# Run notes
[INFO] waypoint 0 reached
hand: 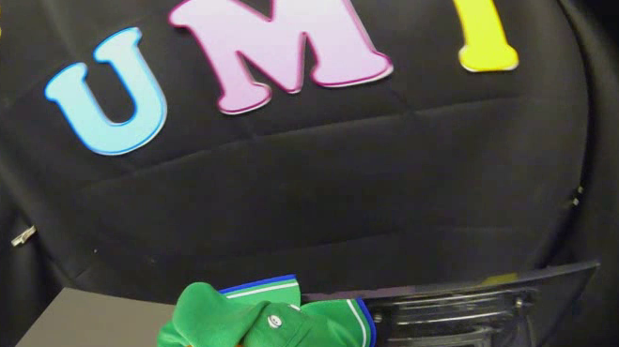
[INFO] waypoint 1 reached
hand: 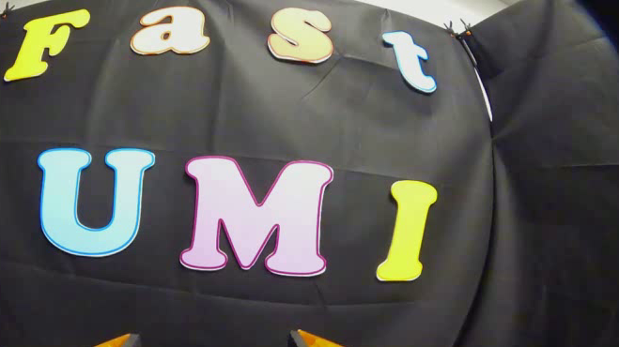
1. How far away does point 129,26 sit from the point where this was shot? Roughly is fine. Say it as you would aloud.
seventy-one centimetres
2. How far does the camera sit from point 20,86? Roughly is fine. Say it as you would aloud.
fifty-seven centimetres
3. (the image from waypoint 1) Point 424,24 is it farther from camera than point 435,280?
yes
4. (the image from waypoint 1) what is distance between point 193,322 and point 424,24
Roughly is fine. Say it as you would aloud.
one hundred forty-five centimetres
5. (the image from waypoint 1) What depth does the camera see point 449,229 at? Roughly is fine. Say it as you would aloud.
eighty-eight centimetres
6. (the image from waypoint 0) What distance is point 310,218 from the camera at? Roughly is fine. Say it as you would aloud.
seventy-eight centimetres
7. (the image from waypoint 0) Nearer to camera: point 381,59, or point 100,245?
point 381,59
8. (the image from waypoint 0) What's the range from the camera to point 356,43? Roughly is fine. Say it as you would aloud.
fifty-five centimetres
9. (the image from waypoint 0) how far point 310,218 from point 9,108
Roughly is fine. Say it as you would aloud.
ninety-five centimetres
